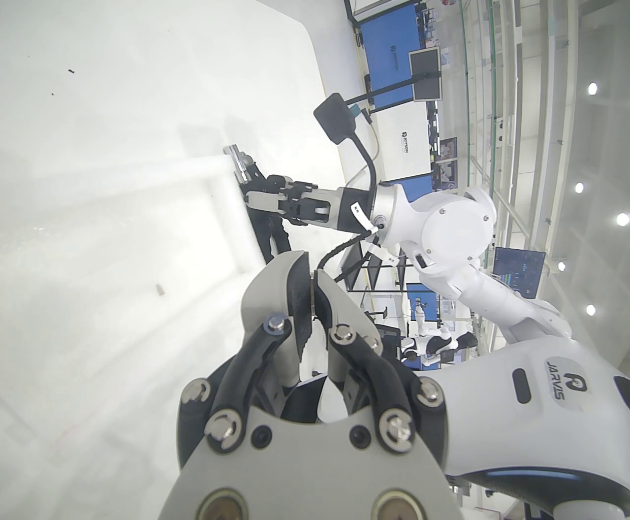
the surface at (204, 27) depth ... 29.0 cm
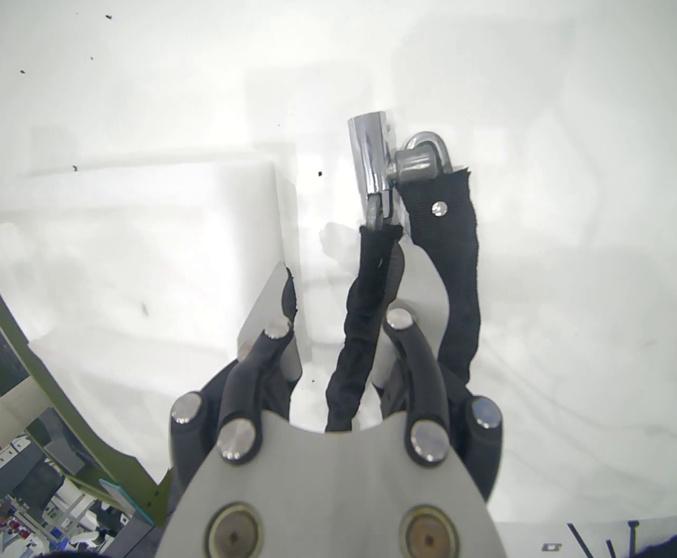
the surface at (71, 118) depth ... 16.0 cm
